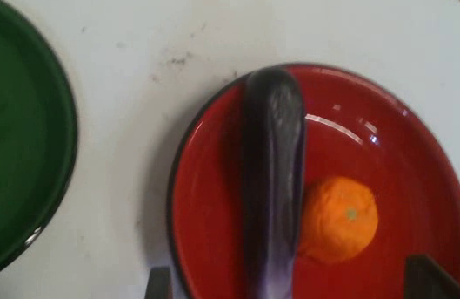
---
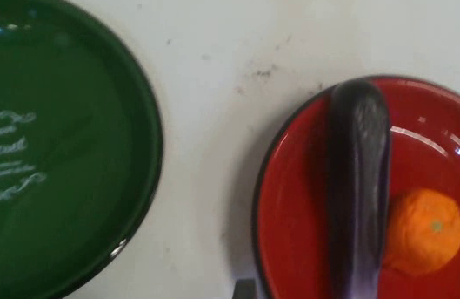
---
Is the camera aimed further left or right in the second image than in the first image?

left

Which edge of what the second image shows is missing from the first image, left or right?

left

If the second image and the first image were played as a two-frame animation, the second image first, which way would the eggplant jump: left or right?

left

